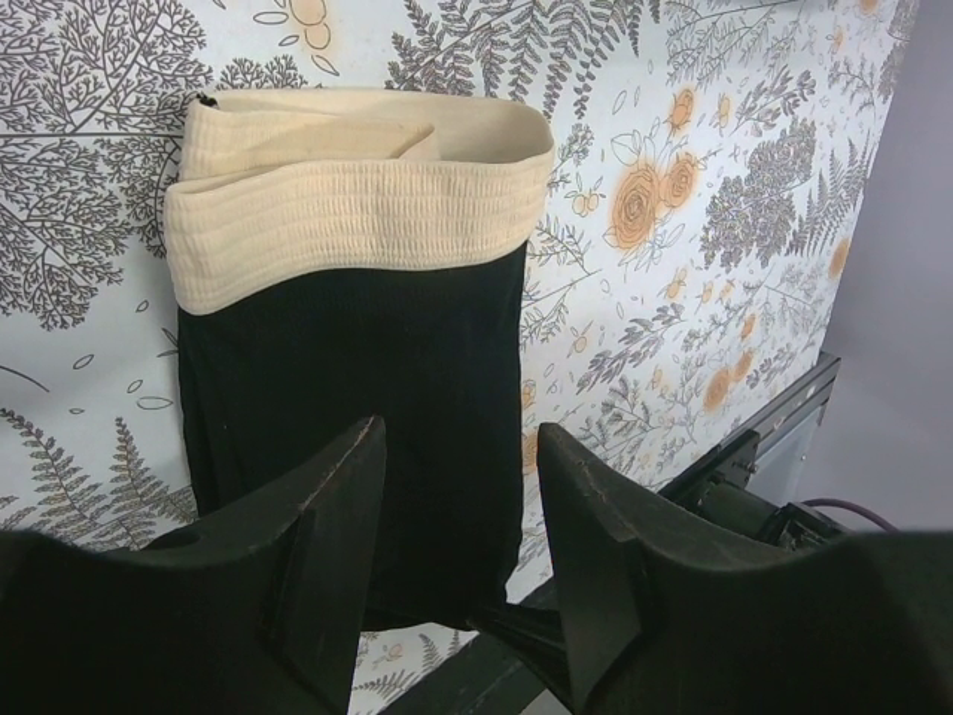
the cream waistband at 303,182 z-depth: 161 mm
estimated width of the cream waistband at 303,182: 53 mm
